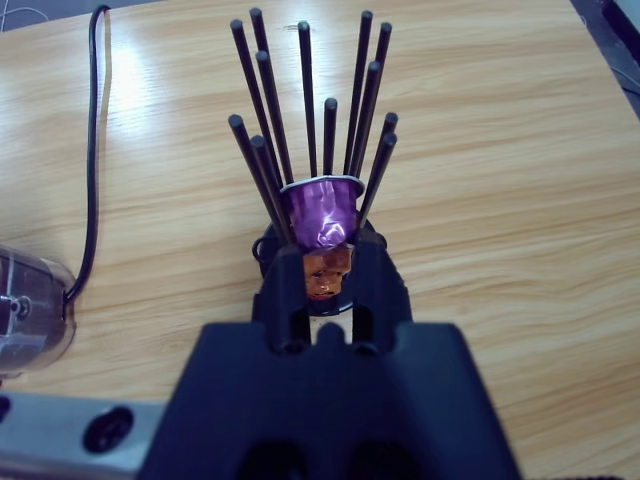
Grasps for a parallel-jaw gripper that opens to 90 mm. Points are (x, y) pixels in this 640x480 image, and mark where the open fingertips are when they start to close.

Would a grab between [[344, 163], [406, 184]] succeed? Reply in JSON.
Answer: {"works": true}

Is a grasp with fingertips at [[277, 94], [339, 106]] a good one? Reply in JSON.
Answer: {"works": false, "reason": "misses"}

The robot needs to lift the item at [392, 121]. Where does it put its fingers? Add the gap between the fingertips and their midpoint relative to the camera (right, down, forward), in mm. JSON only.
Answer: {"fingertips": [[344, 168], [405, 177]], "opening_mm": 28, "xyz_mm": [22, -37, 136]}

